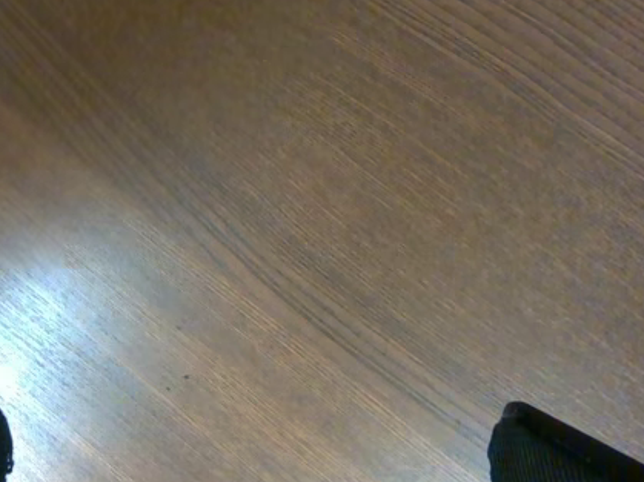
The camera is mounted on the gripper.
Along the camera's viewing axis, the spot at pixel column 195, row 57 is 292 mm out.
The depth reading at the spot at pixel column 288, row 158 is 291 mm.
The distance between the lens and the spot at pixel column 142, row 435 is 330 mm.
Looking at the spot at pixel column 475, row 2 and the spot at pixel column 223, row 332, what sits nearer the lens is the spot at pixel column 475, row 2.
